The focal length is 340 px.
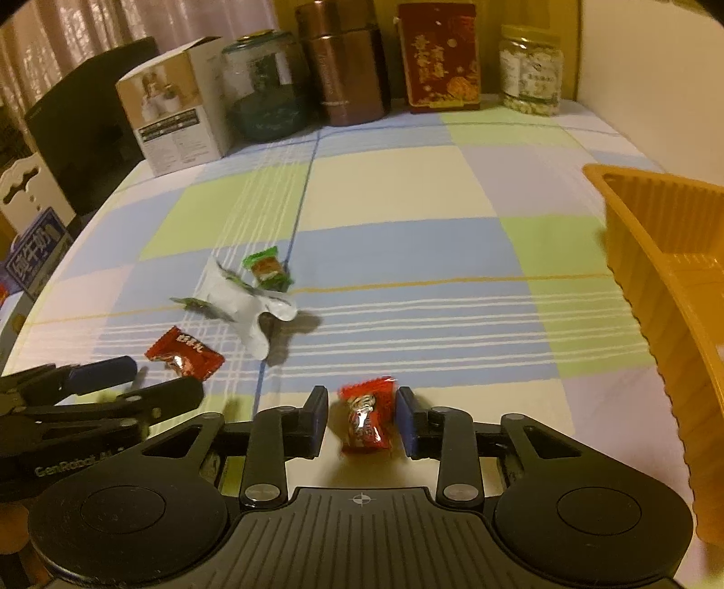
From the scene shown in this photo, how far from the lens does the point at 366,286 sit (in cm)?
23.0

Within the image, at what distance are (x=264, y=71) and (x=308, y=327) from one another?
1.228 feet

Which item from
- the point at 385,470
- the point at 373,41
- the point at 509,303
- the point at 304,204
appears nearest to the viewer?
the point at 385,470

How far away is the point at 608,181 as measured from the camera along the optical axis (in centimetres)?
17.2

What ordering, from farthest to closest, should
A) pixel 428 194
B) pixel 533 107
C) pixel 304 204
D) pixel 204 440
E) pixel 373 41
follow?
1. pixel 533 107
2. pixel 373 41
3. pixel 304 204
4. pixel 428 194
5. pixel 204 440

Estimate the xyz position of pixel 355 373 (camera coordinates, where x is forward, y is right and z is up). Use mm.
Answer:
(189, -3, -33)

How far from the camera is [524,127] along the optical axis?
1.208 ft

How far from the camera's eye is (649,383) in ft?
0.477

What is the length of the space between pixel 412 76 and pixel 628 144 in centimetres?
33.1

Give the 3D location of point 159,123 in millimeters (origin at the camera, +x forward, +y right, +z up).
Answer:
(372, -293, 277)

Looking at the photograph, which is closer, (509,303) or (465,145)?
(509,303)

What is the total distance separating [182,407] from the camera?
0.477 feet

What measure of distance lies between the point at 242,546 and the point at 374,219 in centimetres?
26.3

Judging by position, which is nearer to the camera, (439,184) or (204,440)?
(204,440)

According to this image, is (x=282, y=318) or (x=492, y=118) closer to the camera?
(x=282, y=318)

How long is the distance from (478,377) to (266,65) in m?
0.449

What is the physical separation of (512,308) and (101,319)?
1.144 ft

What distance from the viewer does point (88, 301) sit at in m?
0.277

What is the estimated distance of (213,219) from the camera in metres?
0.323

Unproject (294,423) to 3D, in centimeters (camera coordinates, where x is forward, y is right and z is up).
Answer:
(9.5, -2.0, -3.2)

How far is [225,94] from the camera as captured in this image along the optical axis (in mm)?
388

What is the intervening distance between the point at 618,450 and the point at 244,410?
0.691 ft

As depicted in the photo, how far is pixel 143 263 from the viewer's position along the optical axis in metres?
0.297
